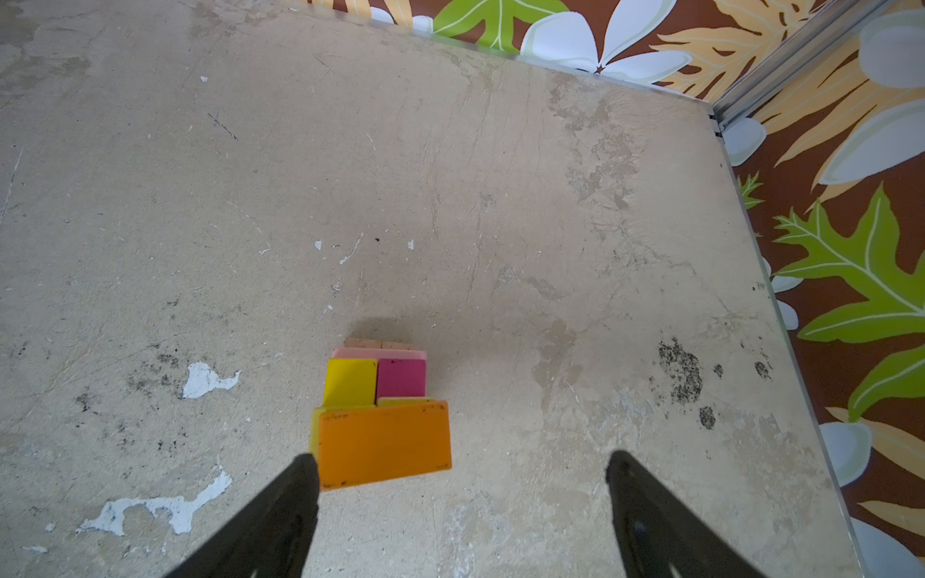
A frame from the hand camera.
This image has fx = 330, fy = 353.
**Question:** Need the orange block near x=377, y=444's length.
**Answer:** around 0.058 m

